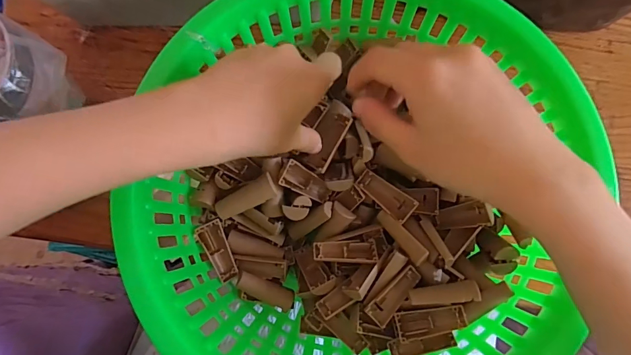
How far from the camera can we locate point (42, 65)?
0.297 metres

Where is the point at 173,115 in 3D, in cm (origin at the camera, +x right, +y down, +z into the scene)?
(-7.3, -3.2, 20.1)

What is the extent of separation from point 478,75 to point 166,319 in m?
0.229

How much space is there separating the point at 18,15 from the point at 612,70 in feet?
1.965

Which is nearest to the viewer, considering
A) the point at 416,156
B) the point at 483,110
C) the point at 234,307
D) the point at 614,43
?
the point at 483,110

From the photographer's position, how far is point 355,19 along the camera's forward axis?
323 mm

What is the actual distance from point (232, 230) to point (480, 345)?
0.689 ft

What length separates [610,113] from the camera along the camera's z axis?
1.267 ft

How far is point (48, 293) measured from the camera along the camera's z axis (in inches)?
16.86

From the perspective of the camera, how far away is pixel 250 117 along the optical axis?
219 mm

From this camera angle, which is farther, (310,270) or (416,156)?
(310,270)

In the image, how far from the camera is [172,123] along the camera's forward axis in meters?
0.199

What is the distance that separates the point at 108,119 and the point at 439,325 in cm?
25.7

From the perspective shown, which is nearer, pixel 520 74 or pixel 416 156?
pixel 416 156

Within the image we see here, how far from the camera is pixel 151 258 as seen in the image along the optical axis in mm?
259

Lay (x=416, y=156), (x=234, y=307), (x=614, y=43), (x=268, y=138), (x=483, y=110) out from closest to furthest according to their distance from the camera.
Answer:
1. (x=483, y=110)
2. (x=416, y=156)
3. (x=268, y=138)
4. (x=234, y=307)
5. (x=614, y=43)

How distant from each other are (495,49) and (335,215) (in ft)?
0.582

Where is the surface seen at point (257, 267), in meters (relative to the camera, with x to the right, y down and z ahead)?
(-0.049, 0.076, 0.329)

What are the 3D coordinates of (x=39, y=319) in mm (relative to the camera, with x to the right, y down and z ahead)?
(-244, 125, 346)

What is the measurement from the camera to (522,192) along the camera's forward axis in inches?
7.44

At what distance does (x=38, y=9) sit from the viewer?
395mm

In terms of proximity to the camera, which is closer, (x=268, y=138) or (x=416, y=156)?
(x=416, y=156)

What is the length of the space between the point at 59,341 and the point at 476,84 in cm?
39.2
